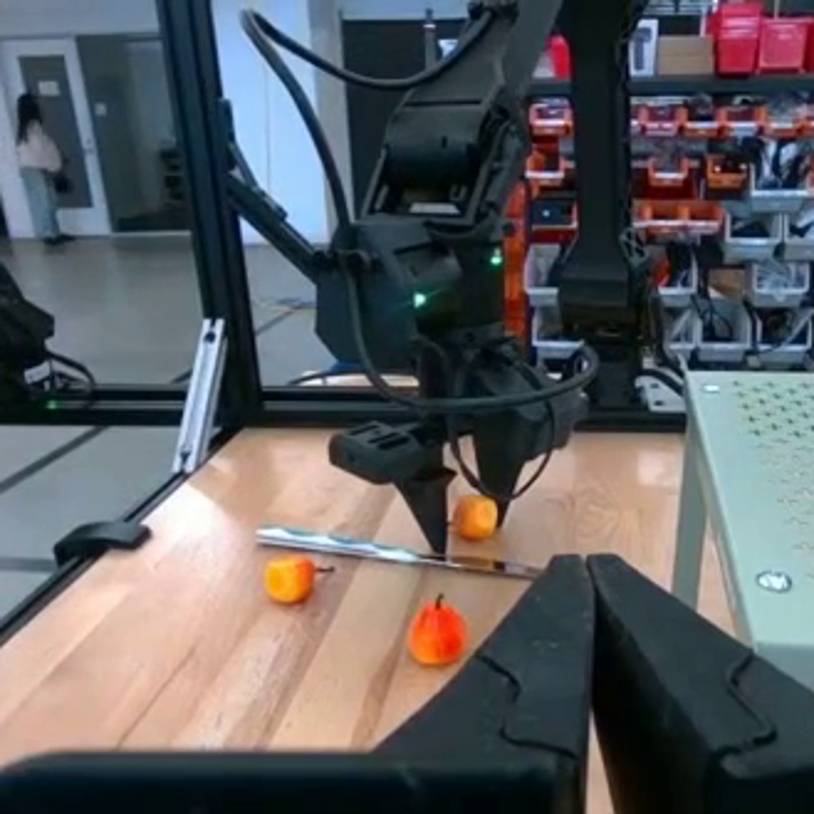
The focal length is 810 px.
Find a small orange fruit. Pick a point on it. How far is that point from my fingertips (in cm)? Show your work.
Where the fingertips would meet: pixel (581, 588), depth ≈ 10.9 cm
Small orange fruit: pixel (436, 642), depth ≈ 42.7 cm
Ahead = object depth - fingertip depth = 42.7 - 10.9 = 31.8 cm
Right of the fingertips ≈ -4.6 cm
Down from the fingertips ≈ 8.3 cm
Straight-line distance = sqrt(ahead^2 + right^2 + down^2) = sqrt(31.8^2 + (-4.6)^2 + 8.3^2) = 33.2 cm
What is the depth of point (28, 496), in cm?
256.3
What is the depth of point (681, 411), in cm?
73.9
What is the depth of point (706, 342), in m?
2.361
